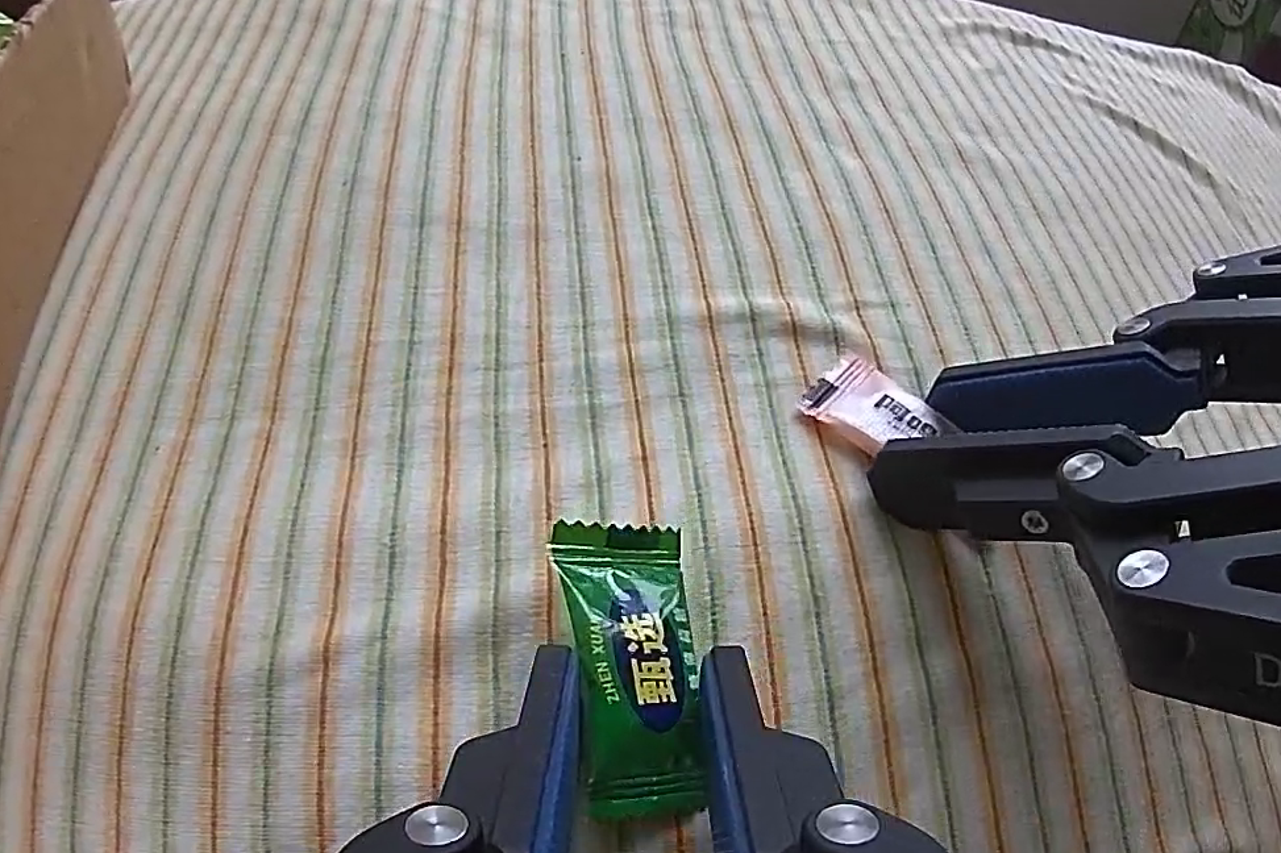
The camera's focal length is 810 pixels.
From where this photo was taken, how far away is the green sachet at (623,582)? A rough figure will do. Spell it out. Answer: five inches
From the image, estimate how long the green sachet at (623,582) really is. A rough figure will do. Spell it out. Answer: two inches
